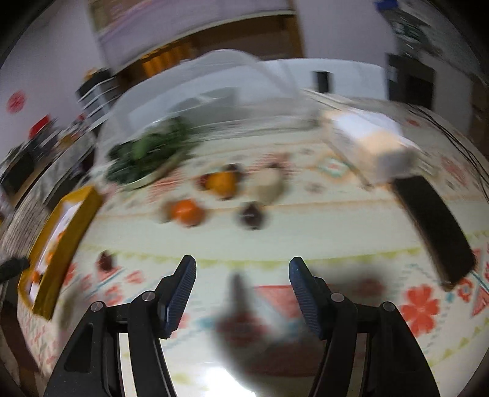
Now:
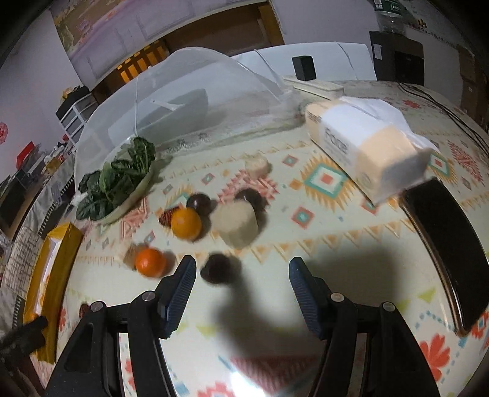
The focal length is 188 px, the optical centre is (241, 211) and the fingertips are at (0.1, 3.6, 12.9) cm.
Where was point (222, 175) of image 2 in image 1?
[251, 156]
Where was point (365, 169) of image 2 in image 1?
[363, 157]
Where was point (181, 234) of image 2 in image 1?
[218, 191]
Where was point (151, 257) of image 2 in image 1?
[190, 206]
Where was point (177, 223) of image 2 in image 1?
[216, 181]
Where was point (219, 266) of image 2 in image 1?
[254, 210]
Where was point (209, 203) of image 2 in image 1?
[240, 174]
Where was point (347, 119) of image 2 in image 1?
[351, 122]
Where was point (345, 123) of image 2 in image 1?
[349, 125]
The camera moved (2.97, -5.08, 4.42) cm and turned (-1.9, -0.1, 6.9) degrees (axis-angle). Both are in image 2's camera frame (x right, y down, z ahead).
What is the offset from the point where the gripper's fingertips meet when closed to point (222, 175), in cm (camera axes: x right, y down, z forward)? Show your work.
In image 1: (251, 156)
Lens distortion: small
Without the rotation = (251, 156) rotated by (1.9, 0.1, -6.9) degrees = (244, 148)
Disparity in y = 148 - 175 = -27 px
Pixels from centre = 148 - 211 = -63 px
Depth = (focal length × move down - pixels from centre × move ahead) / disparity = (188 × (-5.08) - (-63) × 4.42) / (-27) = (-955.04 - (-278.46)) / (-27) = -676.58 / (-27) = 25.1 cm
Right of the camera = (x - centre x) × depth / focal length = (222 - 241) × 25.1 / 188 = -2.5 cm
Down from the camera = (y - centre y) × depth / focal length = (175 - 211) × 25.1 / 188 = -4.8 cm
Offset = (right, down, depth) - fingertips = (-2.5, -4.8, 25.1) - (0.1, 3.6, 12.9) = (-2.6, -8.4, 12.2) cm
Between the fingers? no
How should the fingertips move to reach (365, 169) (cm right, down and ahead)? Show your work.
In image 1: (363, 157)
Lens distortion: too large to triangulate
Estimated depth ≈ 13.5 cm
Right of the camera ≈ 10.7 cm
Down from the camera ≈ -3.6 cm
Offset = (right, down, depth) - fingertips = (10.7, -3.6, 13.5) - (0.1, 3.6, 12.9) = (10.6, -7.2, 0.6) cm
Between the fingers? no
